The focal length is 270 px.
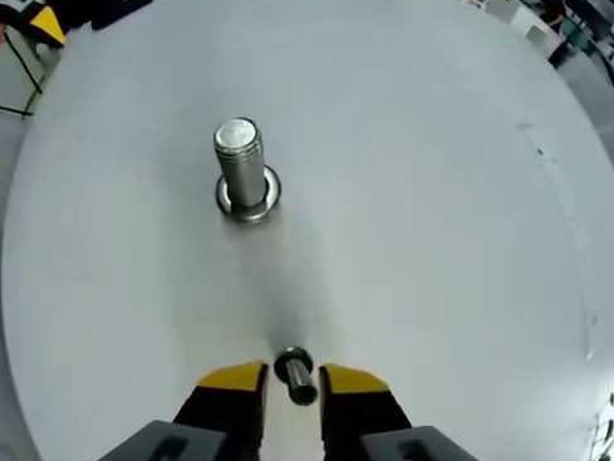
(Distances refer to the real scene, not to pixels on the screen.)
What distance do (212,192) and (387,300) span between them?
4.83 inches

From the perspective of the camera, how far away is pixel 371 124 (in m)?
0.187

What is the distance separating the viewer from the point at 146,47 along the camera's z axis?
0.206 metres

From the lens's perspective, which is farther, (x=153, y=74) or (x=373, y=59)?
(x=373, y=59)

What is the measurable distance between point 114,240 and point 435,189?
8.69 inches

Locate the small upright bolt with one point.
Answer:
(296, 382)

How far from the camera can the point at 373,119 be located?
190 mm

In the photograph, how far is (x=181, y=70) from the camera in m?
0.192

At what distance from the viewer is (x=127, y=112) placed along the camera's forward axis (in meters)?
0.172

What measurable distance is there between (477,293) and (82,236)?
27.8cm

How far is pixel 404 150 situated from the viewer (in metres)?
0.183

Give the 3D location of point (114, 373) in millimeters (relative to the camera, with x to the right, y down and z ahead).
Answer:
(-114, 85, 112)

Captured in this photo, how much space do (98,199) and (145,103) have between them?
9.1 cm

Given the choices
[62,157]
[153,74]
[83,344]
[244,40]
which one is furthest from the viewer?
[244,40]

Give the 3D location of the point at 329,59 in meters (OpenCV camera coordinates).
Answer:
(0.024, -0.159, 0.211)

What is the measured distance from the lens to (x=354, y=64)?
213 millimetres

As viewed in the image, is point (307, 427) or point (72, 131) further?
point (72, 131)

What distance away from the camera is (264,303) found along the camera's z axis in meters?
0.139

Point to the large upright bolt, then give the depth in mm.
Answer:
(245, 160), 98 mm
